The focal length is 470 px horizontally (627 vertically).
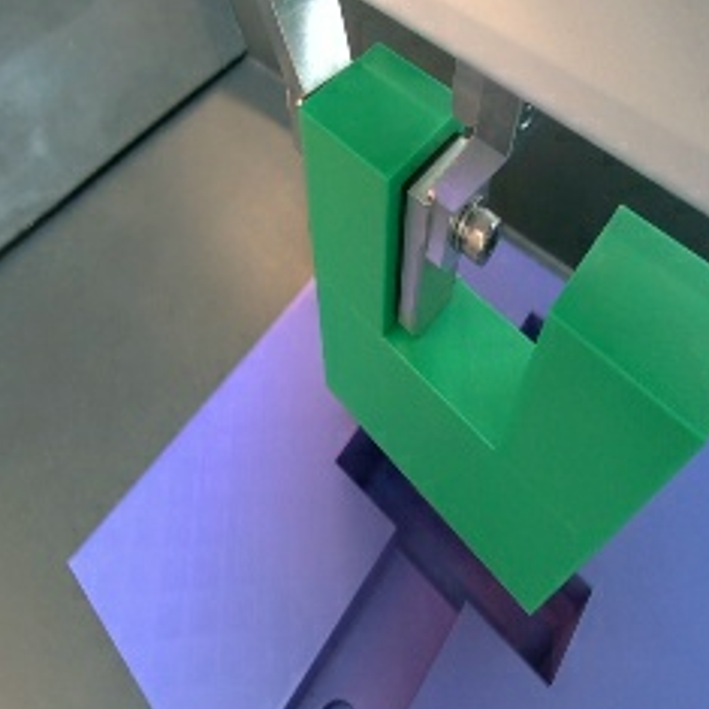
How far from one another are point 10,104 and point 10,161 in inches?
1.28

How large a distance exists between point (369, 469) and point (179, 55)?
335 millimetres

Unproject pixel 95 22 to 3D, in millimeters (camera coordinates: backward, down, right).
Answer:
(-380, -203, -211)

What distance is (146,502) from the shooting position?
204 mm

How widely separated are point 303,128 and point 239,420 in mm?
125

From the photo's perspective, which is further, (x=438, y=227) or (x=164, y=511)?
(x=164, y=511)

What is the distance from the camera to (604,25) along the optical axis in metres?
0.060

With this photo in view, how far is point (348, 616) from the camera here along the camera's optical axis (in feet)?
0.624

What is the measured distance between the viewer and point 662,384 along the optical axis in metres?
0.085

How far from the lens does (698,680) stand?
6.48 inches

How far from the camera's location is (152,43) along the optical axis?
0.401m

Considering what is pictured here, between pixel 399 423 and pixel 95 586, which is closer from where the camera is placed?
pixel 399 423

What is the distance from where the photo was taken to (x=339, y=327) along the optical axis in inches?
6.41

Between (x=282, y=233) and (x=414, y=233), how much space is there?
0.240 m

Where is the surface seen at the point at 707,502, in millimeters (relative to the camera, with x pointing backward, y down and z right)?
(-191, 46, 145)

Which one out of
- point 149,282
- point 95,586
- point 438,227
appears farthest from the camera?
point 149,282

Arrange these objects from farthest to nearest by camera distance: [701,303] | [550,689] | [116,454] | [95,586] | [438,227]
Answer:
[116,454] > [95,586] > [550,689] > [438,227] > [701,303]

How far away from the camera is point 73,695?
0.222 m

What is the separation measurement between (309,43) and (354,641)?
167 mm

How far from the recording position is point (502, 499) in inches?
5.49

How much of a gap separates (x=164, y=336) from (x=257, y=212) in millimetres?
99

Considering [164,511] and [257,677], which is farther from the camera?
[164,511]

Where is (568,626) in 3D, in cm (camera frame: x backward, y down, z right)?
(-18.6, 8.2, 8.6)
